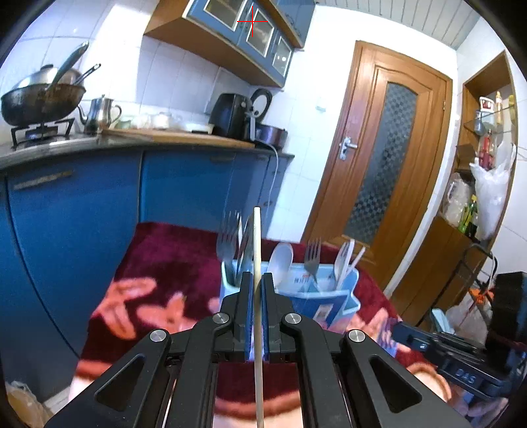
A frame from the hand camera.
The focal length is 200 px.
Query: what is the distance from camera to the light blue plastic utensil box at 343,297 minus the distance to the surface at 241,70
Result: -89.1 centimeters
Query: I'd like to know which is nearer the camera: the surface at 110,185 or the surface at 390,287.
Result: the surface at 110,185
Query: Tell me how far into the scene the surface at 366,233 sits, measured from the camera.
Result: 143.0 centimeters
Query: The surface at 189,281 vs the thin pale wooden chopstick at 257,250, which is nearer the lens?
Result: the thin pale wooden chopstick at 257,250
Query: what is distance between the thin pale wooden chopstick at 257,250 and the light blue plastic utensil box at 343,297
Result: 14.1 centimeters
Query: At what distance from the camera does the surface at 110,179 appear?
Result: 39.0 centimeters
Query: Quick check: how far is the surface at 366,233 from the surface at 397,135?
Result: 80.2 centimeters
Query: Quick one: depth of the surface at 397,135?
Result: 111.4 centimeters
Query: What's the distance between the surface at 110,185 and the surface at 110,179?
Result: 1.6 centimeters
